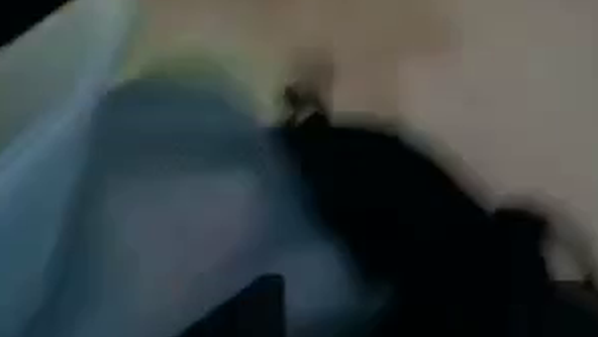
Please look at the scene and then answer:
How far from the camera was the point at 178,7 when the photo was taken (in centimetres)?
56.0

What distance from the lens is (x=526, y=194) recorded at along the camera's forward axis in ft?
1.20

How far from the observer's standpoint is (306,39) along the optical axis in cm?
48.3

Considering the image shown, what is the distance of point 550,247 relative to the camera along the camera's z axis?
1.145 feet

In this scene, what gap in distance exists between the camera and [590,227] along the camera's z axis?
0.34 m

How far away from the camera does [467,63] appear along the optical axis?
1.363 ft

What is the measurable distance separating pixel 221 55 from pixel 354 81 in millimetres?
121

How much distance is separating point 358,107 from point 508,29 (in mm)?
108

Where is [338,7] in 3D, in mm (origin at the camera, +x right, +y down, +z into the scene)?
(29, -118, 482)

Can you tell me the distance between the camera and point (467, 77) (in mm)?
411

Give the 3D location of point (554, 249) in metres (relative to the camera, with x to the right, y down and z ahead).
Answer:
(0.139, 0.044, 0.347)

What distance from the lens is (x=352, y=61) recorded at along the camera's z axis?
1.498 feet

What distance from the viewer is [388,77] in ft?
1.44

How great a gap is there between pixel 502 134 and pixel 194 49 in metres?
0.26

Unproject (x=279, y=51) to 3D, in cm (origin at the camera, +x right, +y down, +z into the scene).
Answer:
(-1.4, -8.6, 49.0)
